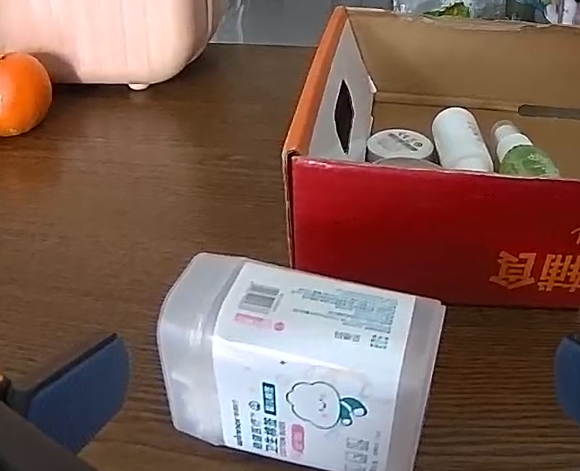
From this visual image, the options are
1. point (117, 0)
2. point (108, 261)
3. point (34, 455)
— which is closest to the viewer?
point (34, 455)

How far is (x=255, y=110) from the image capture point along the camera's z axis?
47.1cm

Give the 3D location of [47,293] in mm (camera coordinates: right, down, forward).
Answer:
(-116, 29, 306)

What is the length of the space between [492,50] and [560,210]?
227mm

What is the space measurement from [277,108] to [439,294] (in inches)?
8.98

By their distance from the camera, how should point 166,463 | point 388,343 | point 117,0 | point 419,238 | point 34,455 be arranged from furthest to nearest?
point 117,0, point 419,238, point 166,463, point 388,343, point 34,455

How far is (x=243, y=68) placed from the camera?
21.19 inches

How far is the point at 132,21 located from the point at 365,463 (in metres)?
0.365

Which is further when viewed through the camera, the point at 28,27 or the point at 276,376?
the point at 28,27

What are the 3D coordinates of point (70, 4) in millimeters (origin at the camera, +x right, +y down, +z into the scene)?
(-164, -165, 453)

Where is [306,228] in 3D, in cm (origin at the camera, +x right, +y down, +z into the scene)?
(0.7, -0.3, 27.8)

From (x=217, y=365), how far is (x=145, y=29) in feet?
1.089

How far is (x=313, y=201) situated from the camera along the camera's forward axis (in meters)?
0.269

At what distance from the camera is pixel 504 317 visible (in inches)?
11.21

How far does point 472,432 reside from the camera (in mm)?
235

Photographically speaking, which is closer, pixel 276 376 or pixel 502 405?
pixel 276 376

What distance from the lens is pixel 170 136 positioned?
43.9 cm

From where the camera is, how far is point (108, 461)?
228 mm

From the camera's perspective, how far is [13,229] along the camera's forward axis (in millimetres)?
350

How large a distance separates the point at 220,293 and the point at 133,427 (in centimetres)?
7.7

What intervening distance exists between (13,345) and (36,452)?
21.9cm

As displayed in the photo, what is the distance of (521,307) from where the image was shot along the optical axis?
290mm

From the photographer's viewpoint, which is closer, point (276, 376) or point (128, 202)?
point (276, 376)
